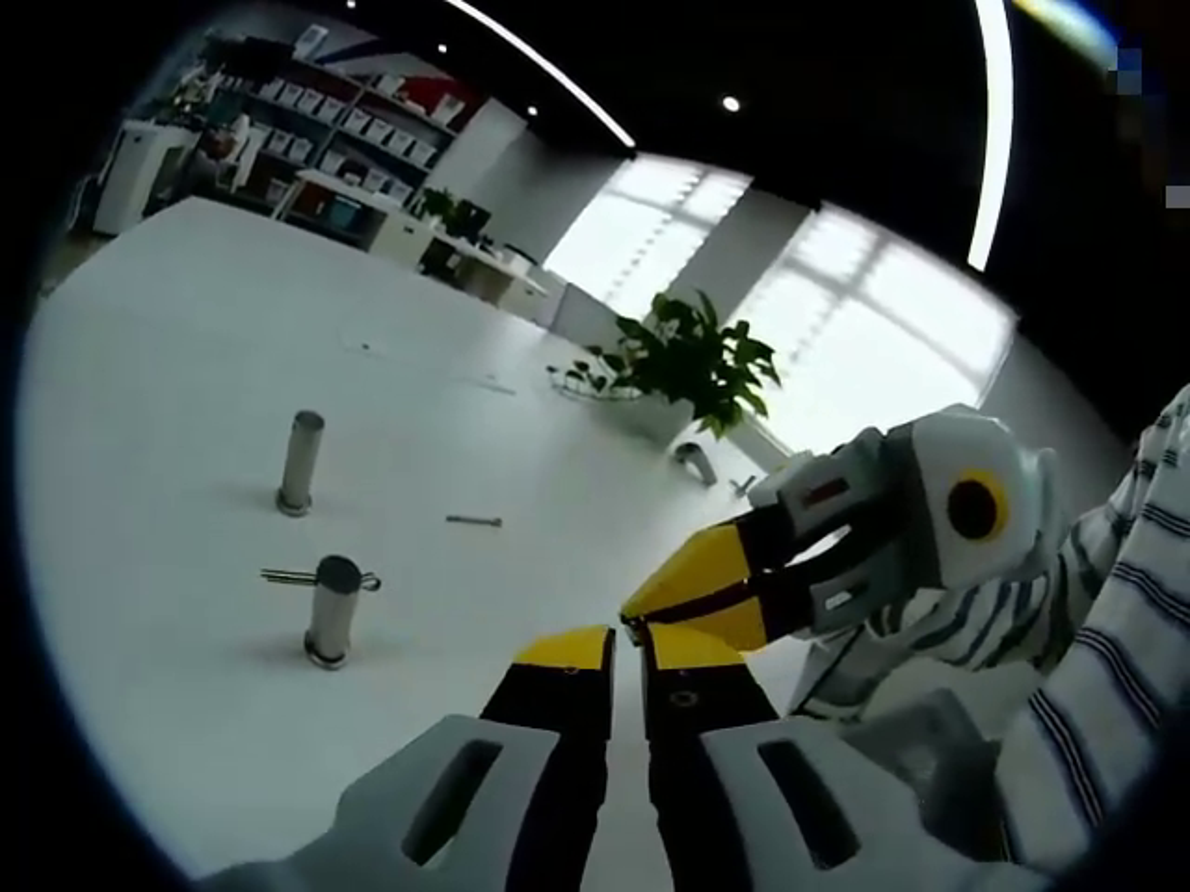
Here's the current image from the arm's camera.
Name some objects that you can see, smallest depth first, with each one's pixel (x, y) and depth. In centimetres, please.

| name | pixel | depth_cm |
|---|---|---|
| green potted plant | [683, 357] | 87.8 |
| green potted plant | [436, 207] | 243.9 |
| white desk | [488, 275] | 313.1 |

